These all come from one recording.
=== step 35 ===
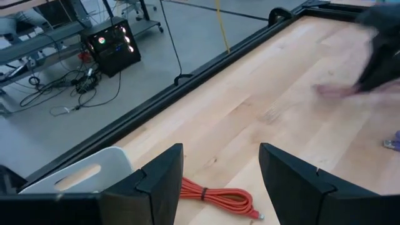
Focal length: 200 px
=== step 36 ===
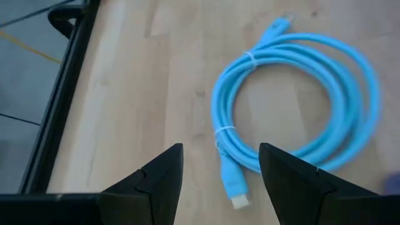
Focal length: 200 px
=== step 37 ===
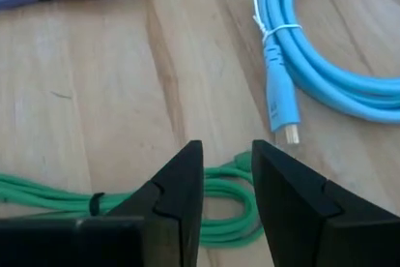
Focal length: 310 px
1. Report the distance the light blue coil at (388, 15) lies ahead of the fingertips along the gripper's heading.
10.6 centimeters
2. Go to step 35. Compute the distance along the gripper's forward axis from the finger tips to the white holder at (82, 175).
13.5 centimeters
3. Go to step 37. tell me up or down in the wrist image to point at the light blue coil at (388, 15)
up
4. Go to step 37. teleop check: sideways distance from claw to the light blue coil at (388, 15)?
11.1 centimeters to the right
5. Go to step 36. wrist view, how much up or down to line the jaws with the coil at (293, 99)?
0.4 centimeters up
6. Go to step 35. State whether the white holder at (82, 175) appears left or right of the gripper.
left
